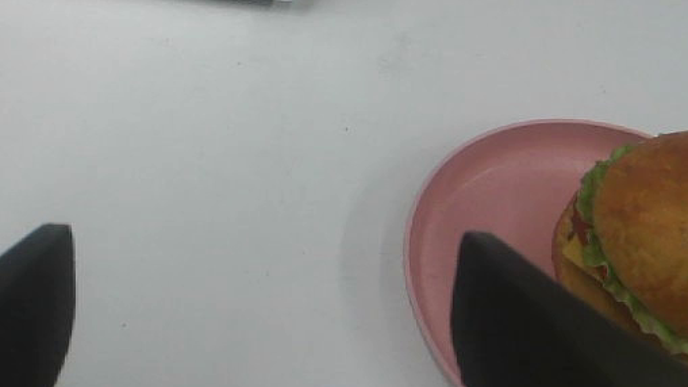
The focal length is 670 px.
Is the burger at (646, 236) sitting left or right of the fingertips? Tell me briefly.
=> Should be right.
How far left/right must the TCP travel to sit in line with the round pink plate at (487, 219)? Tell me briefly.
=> 130 mm to the right, approximately.
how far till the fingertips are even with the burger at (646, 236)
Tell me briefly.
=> Around 137 mm to go.
